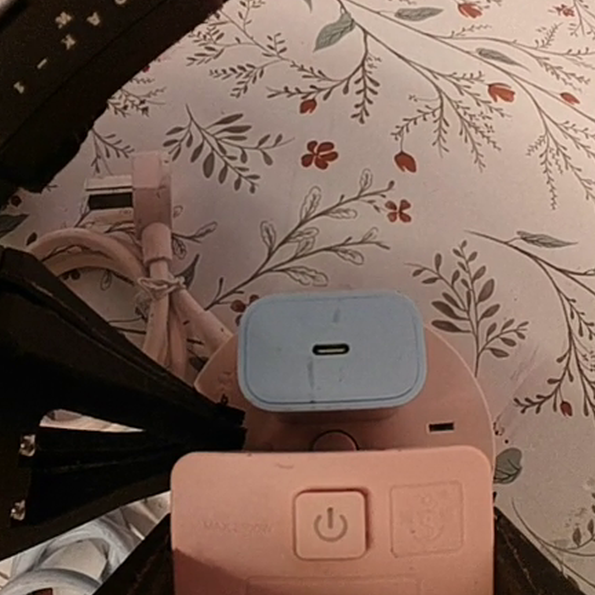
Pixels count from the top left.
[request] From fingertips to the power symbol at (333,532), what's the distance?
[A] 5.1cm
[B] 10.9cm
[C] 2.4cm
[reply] C
